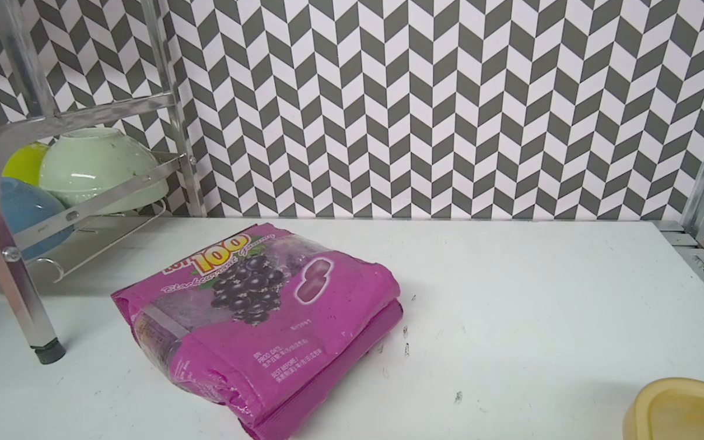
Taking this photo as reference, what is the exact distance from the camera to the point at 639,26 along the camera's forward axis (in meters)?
0.370

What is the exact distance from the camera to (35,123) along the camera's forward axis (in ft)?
0.956

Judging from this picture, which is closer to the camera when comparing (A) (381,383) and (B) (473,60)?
(A) (381,383)

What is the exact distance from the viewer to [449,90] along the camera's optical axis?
42.0cm

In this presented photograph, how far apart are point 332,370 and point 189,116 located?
0.367 metres

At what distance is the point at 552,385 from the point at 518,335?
4.6 centimetres

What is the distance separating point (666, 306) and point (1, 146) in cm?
50.9

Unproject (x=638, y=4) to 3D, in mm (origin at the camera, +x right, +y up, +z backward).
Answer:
(266, 185, -364)

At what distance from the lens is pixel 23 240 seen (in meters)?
0.298

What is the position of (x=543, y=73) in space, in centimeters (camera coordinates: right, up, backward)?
(19.5, 13.7, -39.8)

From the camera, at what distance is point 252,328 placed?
9.21 inches

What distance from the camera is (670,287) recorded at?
0.336 metres

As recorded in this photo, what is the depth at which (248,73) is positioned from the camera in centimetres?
45.2

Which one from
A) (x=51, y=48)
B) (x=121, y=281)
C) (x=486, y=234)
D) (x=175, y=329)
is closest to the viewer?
(x=175, y=329)

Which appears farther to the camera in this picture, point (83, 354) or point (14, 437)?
point (83, 354)

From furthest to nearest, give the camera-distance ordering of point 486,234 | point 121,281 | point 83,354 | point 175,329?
point 486,234, point 121,281, point 83,354, point 175,329

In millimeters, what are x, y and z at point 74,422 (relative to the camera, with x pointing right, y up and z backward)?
(-177, -122, -251)

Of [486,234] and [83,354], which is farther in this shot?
[486,234]

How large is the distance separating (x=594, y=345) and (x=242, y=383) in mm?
248

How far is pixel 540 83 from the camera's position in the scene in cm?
40.2

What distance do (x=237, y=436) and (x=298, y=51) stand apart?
35.1 centimetres

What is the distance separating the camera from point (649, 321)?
0.298 meters

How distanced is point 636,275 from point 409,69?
28.9 centimetres
